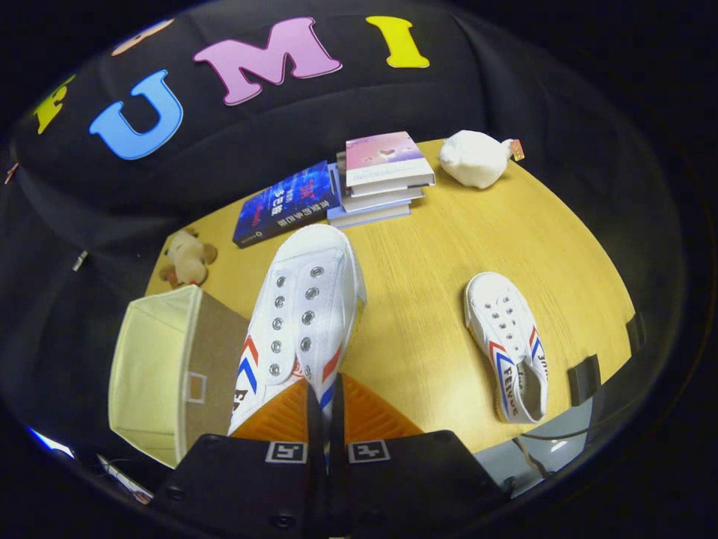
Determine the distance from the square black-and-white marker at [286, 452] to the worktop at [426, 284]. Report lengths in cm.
33.9
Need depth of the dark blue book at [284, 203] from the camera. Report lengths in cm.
49.8
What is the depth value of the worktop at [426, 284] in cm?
36.8
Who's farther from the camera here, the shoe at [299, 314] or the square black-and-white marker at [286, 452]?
shoe
